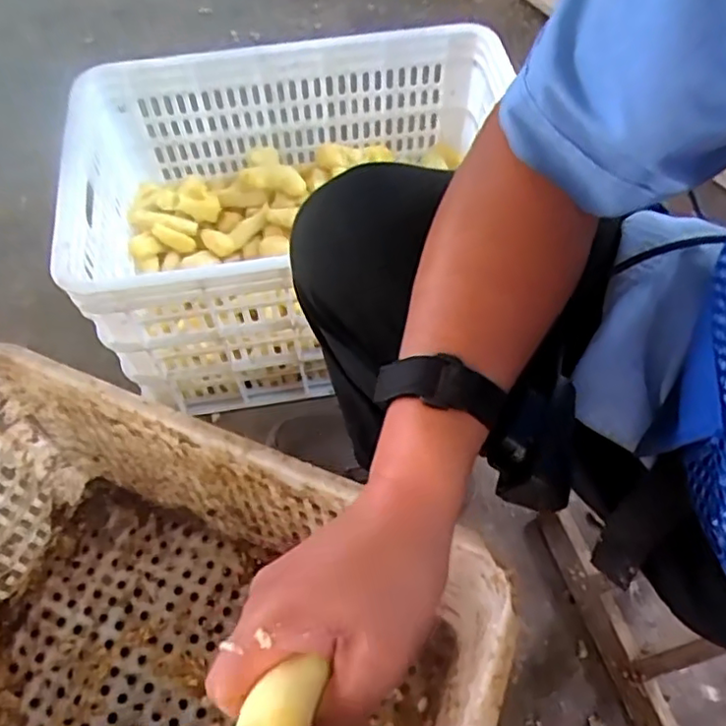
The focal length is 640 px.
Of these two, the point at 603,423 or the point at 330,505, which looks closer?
the point at 603,423

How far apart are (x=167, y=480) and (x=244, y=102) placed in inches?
19.95

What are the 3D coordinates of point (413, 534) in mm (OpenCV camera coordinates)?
(23, 77, 285)

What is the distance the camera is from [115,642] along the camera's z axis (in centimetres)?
70.1

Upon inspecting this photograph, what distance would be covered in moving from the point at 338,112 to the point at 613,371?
66.7 cm

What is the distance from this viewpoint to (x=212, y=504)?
26.75 inches

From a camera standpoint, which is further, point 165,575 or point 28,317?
point 28,317

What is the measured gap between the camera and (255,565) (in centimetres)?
74.9

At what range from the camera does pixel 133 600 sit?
2.376ft

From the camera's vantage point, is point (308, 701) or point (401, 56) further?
point (401, 56)

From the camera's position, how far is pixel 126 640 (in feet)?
2.304

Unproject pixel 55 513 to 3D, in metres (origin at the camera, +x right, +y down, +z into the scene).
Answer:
(-0.375, 0.183, 0.769)

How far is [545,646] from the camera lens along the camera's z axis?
70.4 centimetres

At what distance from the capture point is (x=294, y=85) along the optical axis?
83.0 cm

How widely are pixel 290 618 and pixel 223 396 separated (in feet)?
1.968

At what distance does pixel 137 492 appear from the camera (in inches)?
30.39

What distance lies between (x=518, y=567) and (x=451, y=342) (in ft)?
1.656

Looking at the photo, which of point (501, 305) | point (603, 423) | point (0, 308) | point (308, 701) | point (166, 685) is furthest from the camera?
point (0, 308)

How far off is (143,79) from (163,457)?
0.459m

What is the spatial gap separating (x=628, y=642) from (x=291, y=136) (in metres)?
0.774

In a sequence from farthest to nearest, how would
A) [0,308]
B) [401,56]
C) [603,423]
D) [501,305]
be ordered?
[0,308] → [401,56] → [603,423] → [501,305]

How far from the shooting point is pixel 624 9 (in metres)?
0.268

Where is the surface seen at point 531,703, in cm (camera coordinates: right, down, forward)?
(18.1, 36.7, 67.9)
